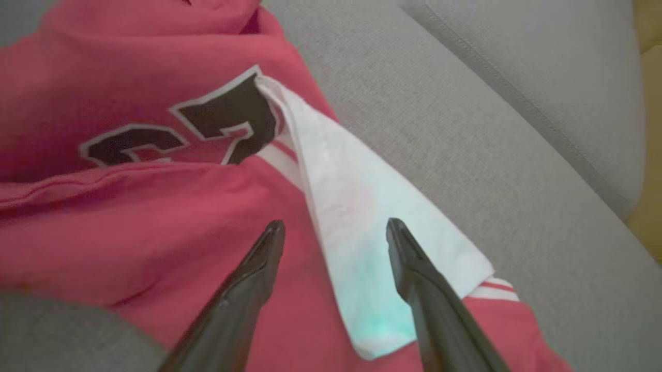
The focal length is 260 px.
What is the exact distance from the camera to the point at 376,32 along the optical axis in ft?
0.775

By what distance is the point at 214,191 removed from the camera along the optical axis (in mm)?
113

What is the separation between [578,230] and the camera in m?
0.226

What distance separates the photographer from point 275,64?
118mm

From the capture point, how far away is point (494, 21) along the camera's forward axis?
0.410 m

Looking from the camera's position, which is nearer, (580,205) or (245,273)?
(245,273)

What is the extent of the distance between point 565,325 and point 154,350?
25.7 cm

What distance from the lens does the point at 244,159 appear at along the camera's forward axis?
132mm

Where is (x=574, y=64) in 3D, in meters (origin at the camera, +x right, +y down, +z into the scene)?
(0.441, -0.258, 0.438)

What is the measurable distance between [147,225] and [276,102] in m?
0.072

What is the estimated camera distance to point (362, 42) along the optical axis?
22.0 cm

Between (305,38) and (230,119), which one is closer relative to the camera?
(230,119)

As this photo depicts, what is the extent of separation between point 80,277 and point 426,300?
0.390 feet

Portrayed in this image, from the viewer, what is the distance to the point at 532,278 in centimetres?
18.1

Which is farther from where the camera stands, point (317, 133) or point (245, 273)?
point (317, 133)

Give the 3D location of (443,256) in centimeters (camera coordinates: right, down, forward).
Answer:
(5.7, 2.5, 13.0)

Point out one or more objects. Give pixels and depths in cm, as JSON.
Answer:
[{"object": "white panel", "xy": [357, 206], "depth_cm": 11.2}]
